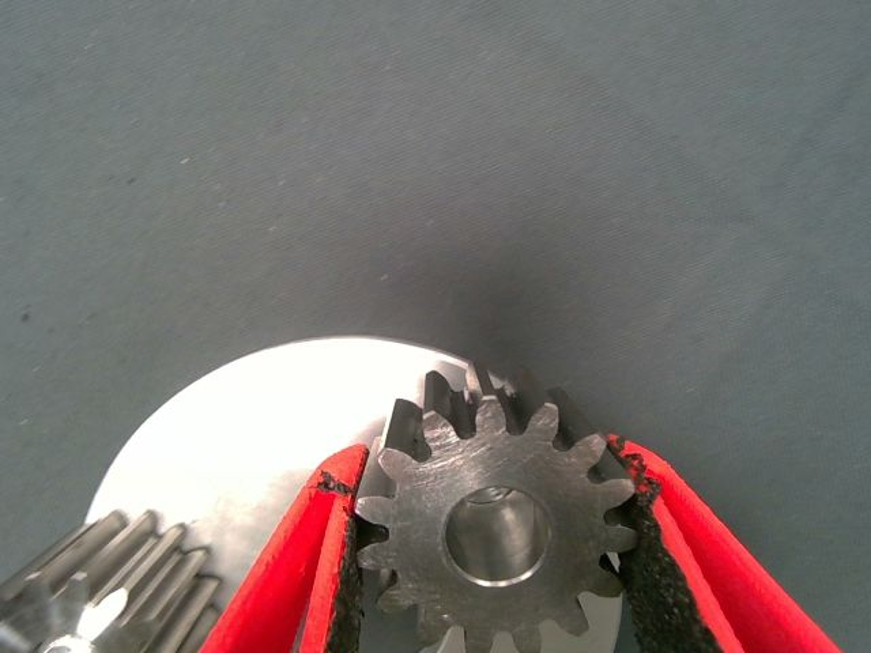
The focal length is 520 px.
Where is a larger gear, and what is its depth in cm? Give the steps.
Pixel: (500, 529)
Edge pixels: (357, 509), (611, 509)
Span in pixels = 611 - 357 = 254 px
True span: about 3.7 cm
Depth = focal length * true span / span in pixels = 520 * 3.7 / 254 = 7.6 cm
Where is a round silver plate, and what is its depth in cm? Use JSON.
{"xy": [225, 455], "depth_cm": 12.2}
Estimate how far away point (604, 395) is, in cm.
13.3
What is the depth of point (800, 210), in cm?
12.9
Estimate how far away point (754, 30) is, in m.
0.122
